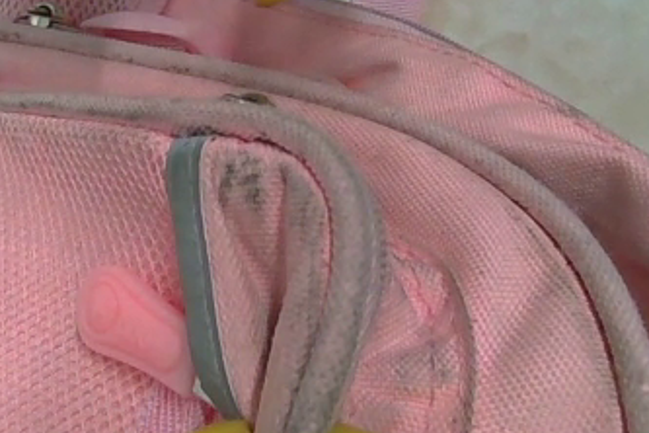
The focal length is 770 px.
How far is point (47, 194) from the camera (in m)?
0.134
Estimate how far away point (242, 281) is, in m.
0.105
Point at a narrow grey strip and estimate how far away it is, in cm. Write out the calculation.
Position in the image: (190, 242)
Edge pixels: (182, 139), (217, 410)
Size in pixels = sqrt((217 - 182)**2 + (410 - 139)**2) = 273 px
Physical size ~ 3.9 cm
Distance = focal length * physical size / size in pixels = 770 * 3.9 / 273 = 11.0 cm
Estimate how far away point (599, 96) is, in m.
0.213
